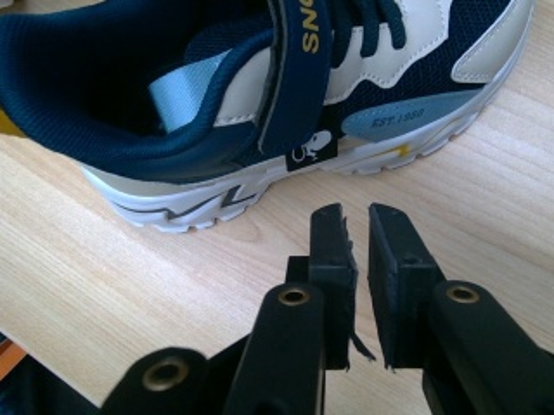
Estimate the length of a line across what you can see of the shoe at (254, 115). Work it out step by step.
True span: about 18.1 cm
Edge pixels: (9, 115), (476, 115)
Span in pixels = 476 - 9 = 467 px
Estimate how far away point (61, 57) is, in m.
0.12
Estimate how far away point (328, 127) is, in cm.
14.2
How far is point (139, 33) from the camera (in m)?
0.14
